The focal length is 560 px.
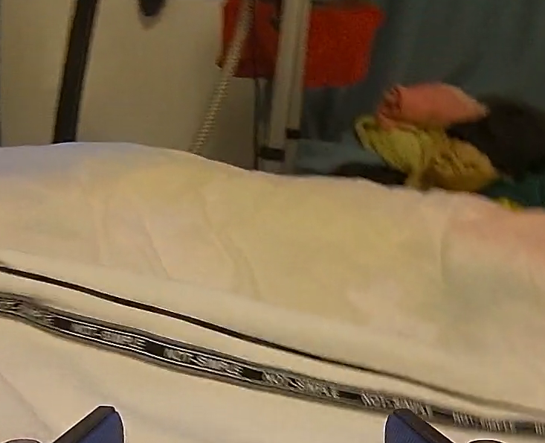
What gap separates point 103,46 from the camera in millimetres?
1711

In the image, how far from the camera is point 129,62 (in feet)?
5.645

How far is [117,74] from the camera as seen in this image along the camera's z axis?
5.698ft

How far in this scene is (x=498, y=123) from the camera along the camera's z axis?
1279 mm

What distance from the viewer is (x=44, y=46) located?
171.6 centimetres

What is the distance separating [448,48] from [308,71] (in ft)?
1.841

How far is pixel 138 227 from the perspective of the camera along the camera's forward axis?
450mm

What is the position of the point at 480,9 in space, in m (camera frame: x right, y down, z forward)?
(0.607, -0.630, 1.468)

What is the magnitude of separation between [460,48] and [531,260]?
4.024ft

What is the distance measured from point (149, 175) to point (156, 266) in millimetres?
151

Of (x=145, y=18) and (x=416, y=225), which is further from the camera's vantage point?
(x=145, y=18)

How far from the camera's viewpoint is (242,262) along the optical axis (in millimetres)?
433

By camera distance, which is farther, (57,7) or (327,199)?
(57,7)

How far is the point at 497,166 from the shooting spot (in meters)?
1.214

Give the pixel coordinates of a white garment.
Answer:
(176, 361)

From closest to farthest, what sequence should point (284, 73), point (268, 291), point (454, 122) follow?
point (268, 291) < point (284, 73) < point (454, 122)

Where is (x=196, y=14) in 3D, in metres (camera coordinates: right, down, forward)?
(-0.231, -0.652, 1.651)

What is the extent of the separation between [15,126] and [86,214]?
1.577 meters
